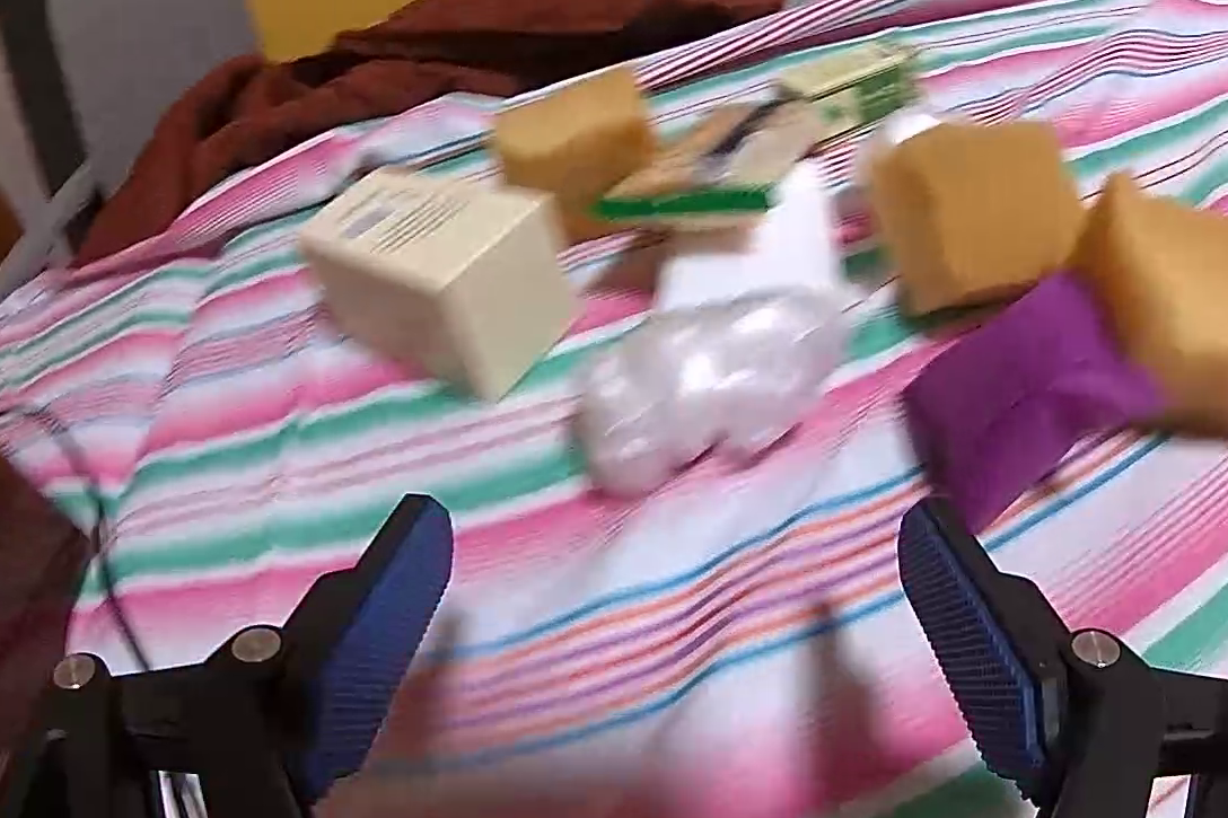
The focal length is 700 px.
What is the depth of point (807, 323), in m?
0.17
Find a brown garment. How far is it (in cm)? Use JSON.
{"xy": [529, 25], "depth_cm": 48.1}
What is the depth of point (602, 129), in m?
0.25
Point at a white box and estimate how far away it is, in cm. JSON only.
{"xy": [441, 274], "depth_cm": 19.5}
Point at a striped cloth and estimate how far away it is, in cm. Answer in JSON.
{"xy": [674, 748], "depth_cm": 12.9}
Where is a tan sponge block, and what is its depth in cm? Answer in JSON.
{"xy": [1207, 300], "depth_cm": 13.8}
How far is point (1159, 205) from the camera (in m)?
0.15
